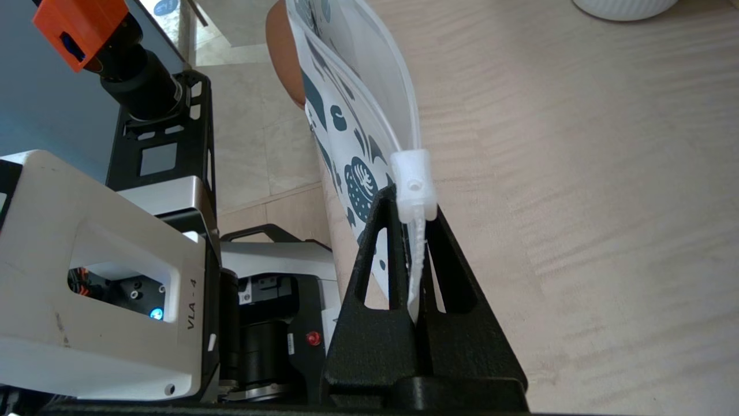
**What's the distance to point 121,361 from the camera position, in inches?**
12.5 in.

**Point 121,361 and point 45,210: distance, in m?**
0.142 m.

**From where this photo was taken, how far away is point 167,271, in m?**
0.417 m.

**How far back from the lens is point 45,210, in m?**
0.268 m.

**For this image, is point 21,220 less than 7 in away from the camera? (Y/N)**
N.

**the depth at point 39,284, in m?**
0.254 m.

